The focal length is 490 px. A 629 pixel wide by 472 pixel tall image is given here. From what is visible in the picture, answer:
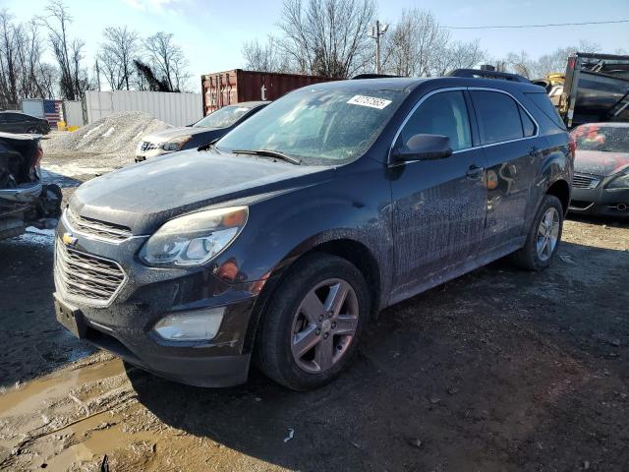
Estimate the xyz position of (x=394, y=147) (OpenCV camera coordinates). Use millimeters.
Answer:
(526, -585, 3193)

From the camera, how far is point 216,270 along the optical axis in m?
2.31

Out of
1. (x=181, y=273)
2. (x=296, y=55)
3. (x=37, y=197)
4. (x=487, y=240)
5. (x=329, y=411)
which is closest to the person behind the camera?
(x=181, y=273)

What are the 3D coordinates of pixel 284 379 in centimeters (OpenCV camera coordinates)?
(-16, 79, 267)

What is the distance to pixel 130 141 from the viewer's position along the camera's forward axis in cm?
1919

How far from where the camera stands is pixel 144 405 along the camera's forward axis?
276 cm

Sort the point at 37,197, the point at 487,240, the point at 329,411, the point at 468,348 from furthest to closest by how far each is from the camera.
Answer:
the point at 37,197 → the point at 487,240 → the point at 468,348 → the point at 329,411

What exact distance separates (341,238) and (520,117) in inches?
108

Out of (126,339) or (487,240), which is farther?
(487,240)

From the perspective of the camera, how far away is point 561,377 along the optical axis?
3.09 meters

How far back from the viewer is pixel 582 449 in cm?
244

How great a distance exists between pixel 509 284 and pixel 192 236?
3.45 metres

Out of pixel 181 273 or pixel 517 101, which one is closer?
pixel 181 273

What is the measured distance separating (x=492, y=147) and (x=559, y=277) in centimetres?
180

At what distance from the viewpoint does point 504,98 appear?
4.41 meters

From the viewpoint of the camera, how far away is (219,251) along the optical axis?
92.3 inches

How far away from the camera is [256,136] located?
12.2 ft

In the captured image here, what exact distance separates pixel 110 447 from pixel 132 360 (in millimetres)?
432

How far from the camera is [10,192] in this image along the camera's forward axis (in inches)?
183

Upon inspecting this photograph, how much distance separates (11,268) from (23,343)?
1867 millimetres

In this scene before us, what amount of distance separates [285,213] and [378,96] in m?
1.44

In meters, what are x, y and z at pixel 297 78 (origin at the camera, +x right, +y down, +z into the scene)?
(-0.58, -5.34, 16.45)

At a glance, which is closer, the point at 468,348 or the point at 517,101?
the point at 468,348
